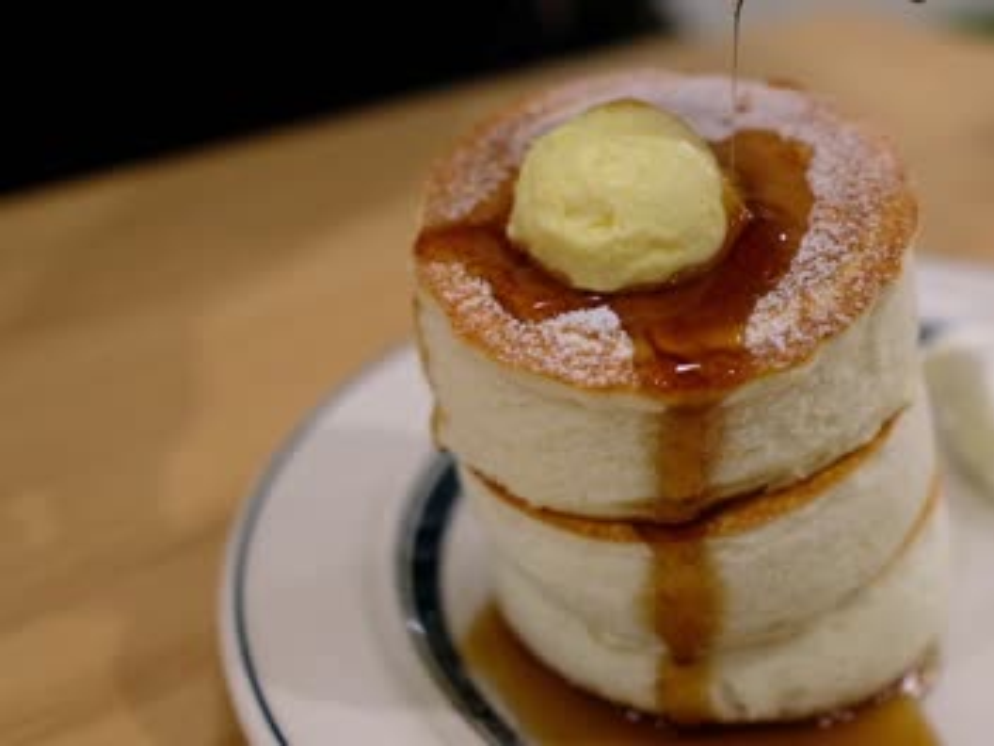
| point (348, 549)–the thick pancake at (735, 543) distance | 114mm |
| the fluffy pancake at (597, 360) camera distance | 389mm |
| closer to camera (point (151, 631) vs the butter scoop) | The butter scoop |
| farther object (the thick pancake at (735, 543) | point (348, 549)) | Point (348, 549) |
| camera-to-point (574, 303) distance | 401mm |
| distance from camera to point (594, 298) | 402mm |
